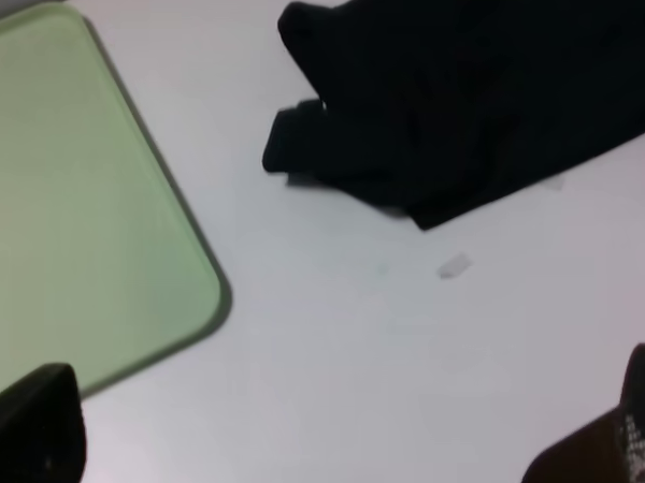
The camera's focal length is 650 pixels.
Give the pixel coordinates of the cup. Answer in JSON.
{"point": null}
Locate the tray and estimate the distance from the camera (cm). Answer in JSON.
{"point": [135, 186], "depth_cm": 53.0}
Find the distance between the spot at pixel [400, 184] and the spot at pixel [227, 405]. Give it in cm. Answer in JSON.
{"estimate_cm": 20.5}
